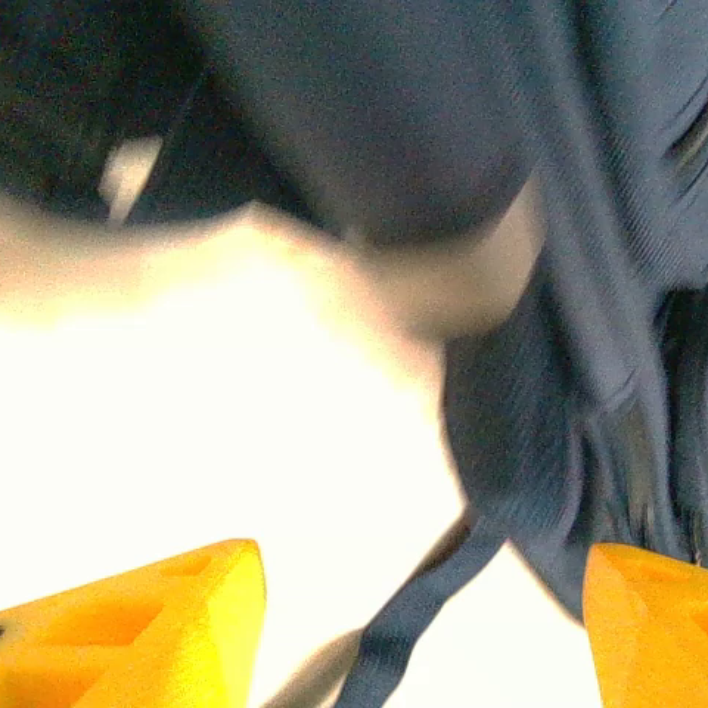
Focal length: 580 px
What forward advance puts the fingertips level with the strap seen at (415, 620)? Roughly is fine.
8 cm forward.
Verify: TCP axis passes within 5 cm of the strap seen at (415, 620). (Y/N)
N
